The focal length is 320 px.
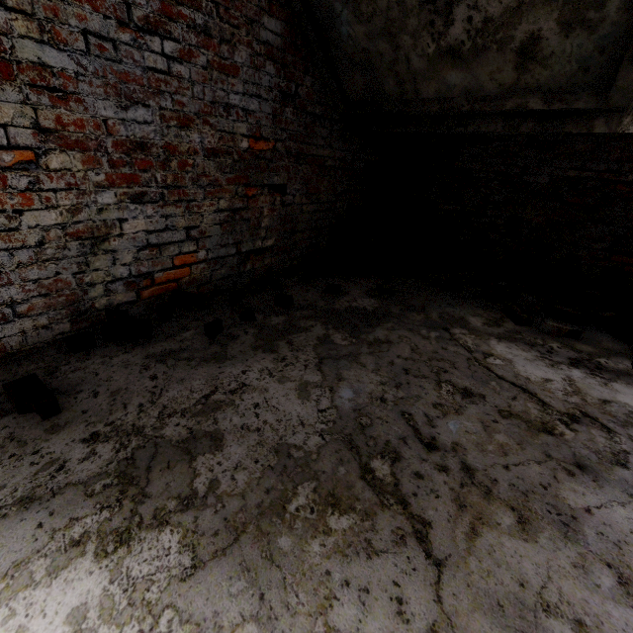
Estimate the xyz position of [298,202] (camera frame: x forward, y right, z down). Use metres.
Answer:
(3.35, -0.19, -1.21)

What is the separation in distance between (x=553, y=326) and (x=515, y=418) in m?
1.31

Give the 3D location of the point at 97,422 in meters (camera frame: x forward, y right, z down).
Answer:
(1.42, -0.99, 0.48)

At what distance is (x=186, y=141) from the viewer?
7.26 feet

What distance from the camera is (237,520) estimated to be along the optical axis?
1.08m

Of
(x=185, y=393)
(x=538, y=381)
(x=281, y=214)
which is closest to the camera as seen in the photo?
(x=185, y=393)

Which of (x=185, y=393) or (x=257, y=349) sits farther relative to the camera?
(x=257, y=349)

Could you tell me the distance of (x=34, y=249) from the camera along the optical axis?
1729 mm

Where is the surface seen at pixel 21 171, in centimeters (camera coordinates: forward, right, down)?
(159, -149, -73)

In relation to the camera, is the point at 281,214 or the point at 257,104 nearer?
the point at 257,104

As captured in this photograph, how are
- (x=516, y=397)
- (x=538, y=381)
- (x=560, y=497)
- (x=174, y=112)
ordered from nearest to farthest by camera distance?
(x=560, y=497), (x=516, y=397), (x=538, y=381), (x=174, y=112)

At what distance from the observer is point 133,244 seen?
2.14m

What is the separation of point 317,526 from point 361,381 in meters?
0.86

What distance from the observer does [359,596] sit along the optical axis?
92 cm

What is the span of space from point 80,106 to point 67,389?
1.50m

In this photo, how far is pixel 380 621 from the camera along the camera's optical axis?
2.86 ft

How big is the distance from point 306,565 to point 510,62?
3.29m

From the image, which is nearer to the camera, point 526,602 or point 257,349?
point 526,602

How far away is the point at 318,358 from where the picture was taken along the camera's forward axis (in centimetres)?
202

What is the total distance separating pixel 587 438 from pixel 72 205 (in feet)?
9.82

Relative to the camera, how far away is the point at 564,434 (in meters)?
1.56

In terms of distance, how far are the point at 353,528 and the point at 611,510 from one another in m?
1.02

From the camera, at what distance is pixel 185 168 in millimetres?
2266
